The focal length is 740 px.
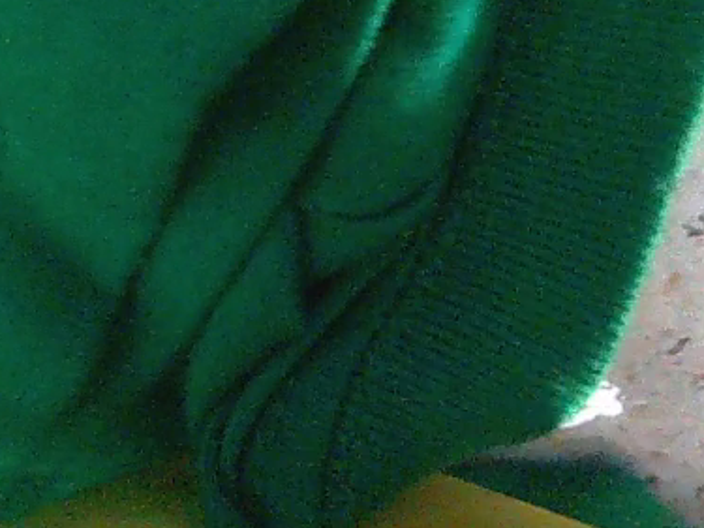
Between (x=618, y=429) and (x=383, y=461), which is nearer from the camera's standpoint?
(x=383, y=461)

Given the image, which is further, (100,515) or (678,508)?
(678,508)

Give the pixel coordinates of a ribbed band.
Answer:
[566,179]

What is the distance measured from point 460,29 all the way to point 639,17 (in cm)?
1.5

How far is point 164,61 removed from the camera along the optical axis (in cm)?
6.7

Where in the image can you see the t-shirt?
(40, 123)

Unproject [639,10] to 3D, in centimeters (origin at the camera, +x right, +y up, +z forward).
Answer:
(2.5, 2.2, 6.6)

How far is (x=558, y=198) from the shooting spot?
69mm

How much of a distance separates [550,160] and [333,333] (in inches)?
1.05

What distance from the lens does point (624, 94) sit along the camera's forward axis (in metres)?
0.067

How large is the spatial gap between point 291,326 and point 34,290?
0.029 m

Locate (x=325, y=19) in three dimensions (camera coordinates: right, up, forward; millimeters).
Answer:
(-2, 23, 68)

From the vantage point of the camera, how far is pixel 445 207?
0.240 ft

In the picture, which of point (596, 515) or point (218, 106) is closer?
point (218, 106)

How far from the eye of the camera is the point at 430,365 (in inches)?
2.83

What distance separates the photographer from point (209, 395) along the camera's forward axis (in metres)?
0.077

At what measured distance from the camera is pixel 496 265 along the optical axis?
70 millimetres

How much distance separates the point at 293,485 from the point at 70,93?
0.044m

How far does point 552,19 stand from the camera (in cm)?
6.8
